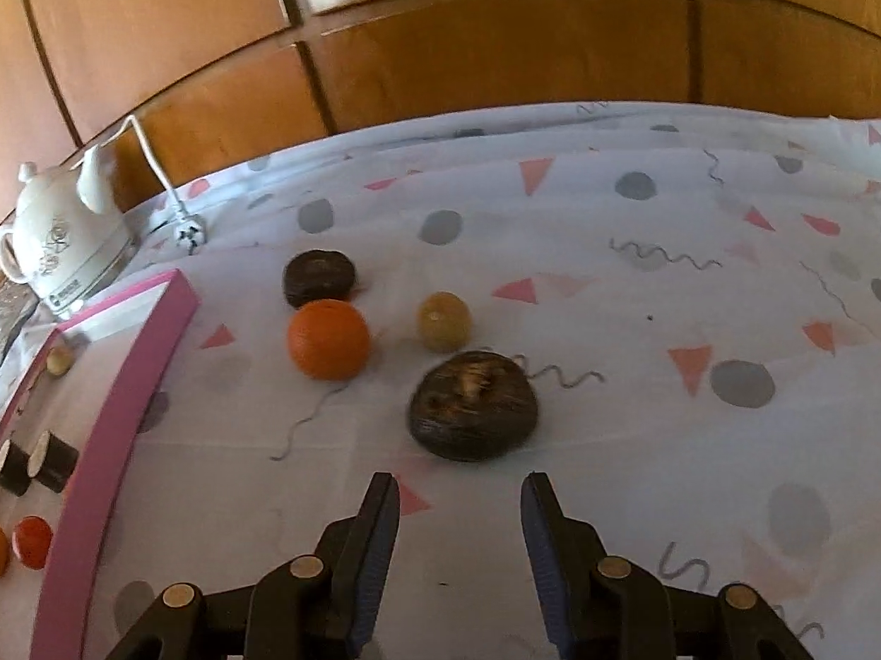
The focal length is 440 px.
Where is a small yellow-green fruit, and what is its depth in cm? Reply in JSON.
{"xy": [444, 321], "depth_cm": 19.2}
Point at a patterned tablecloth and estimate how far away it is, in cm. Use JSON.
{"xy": [752, 300], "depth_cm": 18.8}
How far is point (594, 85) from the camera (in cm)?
34.7
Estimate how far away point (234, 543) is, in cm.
14.9
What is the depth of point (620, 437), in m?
0.155
